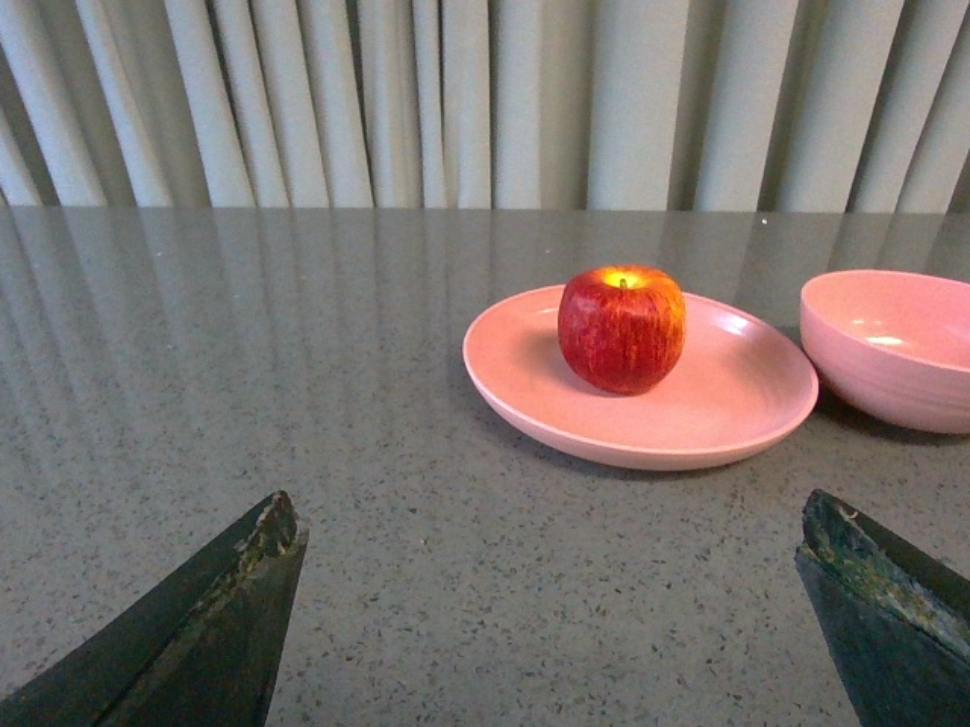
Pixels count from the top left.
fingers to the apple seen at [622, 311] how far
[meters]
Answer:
0.22
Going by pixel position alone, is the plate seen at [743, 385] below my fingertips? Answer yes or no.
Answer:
no
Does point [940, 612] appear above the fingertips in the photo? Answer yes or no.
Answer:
no
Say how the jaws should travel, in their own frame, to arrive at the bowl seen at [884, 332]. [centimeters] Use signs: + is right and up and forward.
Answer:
(25, -10, 27)
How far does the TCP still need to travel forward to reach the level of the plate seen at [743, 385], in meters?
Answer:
0.22
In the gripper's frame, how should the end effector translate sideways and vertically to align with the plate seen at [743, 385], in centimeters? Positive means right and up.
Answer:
(14, -11)
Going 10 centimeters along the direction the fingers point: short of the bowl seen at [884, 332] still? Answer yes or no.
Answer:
yes
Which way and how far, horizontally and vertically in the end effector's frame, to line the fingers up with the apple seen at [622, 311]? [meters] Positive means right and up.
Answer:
(0.06, -0.06)
